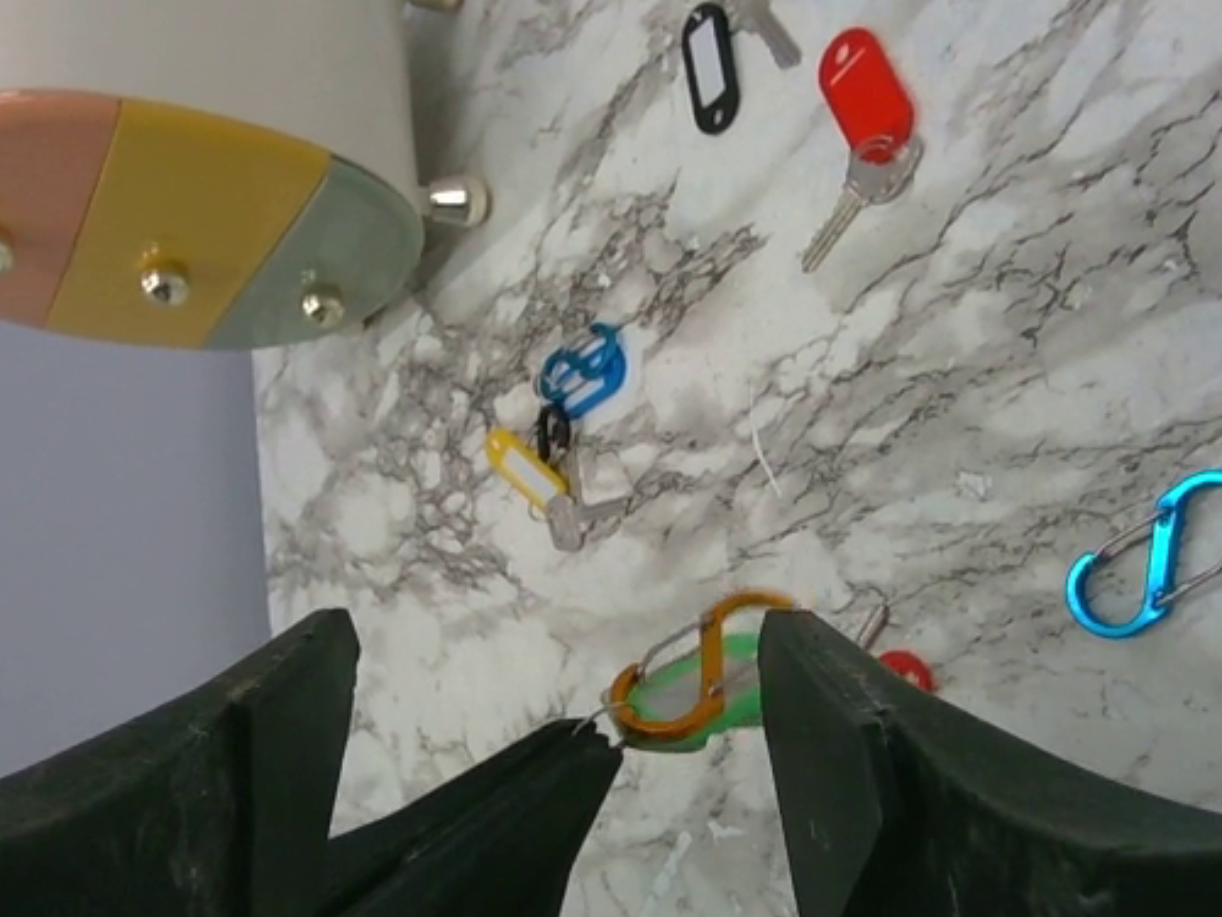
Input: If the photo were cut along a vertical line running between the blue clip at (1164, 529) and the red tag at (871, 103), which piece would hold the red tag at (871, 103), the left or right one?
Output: Left
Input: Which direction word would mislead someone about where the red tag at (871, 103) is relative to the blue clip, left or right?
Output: Right
